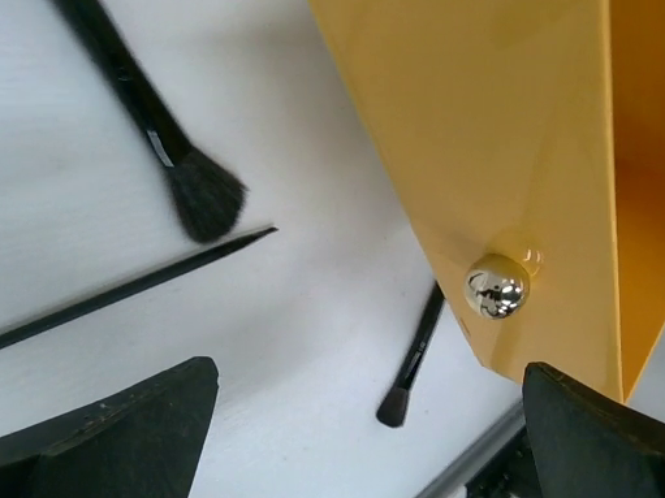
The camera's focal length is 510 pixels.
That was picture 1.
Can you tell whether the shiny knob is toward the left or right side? right
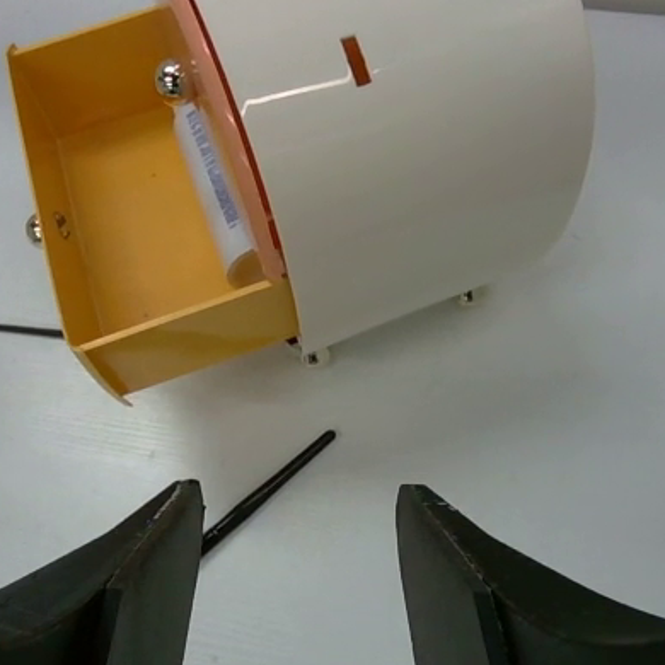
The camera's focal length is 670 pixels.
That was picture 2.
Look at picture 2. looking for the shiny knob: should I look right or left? left
